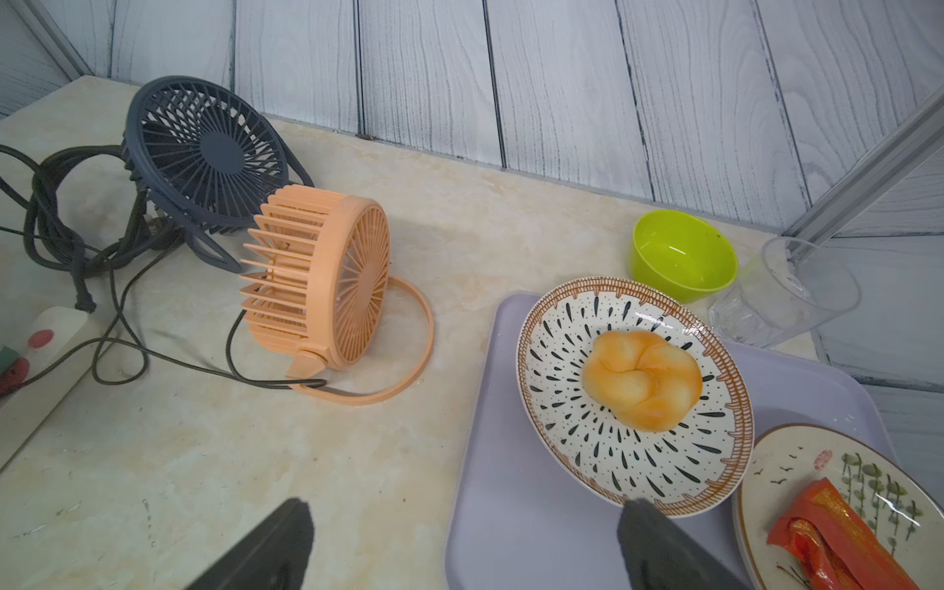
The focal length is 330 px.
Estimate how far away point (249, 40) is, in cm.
44.3
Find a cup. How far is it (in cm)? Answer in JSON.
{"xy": [801, 298], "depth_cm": 28.2}
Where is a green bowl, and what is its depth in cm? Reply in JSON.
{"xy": [683, 259], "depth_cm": 39.5}
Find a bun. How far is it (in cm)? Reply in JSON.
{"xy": [640, 373], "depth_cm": 28.0}
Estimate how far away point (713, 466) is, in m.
0.26
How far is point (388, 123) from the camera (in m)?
0.49
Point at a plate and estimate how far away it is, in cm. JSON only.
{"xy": [683, 468], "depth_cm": 26.7}
